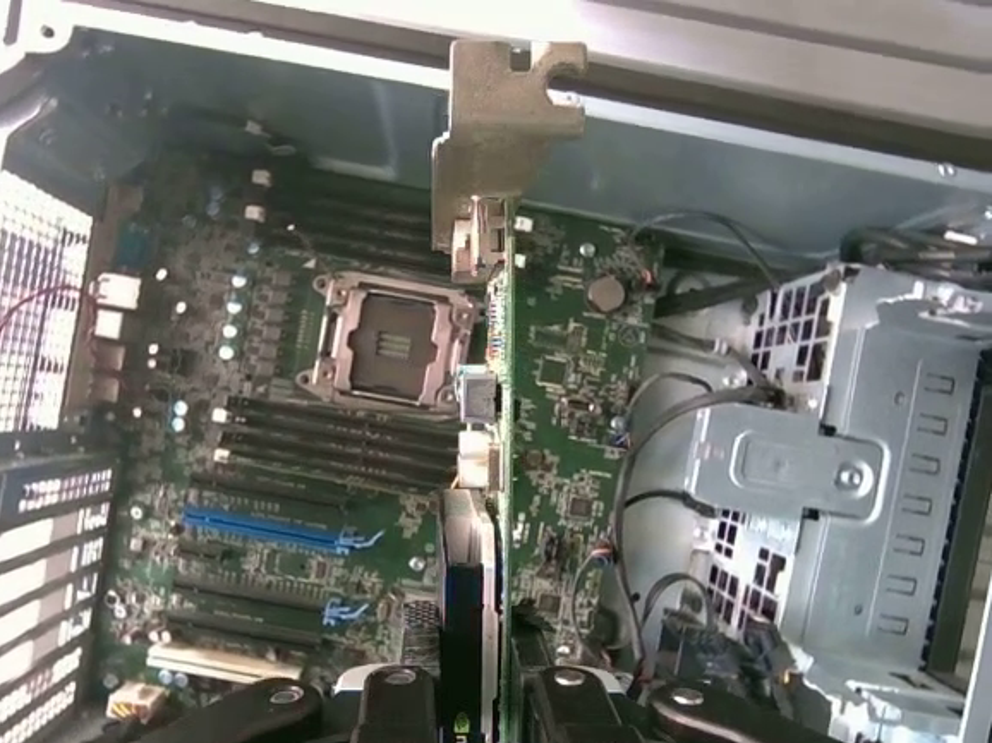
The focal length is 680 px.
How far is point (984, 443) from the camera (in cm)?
30.9
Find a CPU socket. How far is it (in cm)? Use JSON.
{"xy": [395, 335], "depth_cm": 38.6}
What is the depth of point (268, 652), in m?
0.385
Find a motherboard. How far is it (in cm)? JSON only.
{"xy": [292, 350], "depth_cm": 38.8}
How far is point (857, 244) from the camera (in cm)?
33.6
